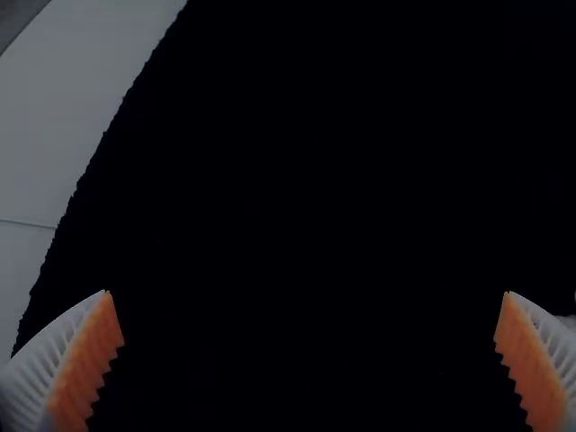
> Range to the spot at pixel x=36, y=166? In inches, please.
~11.5 inches
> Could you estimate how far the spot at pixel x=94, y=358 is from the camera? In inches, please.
~4.1 inches
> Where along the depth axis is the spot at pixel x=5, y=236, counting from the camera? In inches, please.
~10.2 inches
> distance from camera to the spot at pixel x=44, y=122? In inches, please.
~12.5 inches
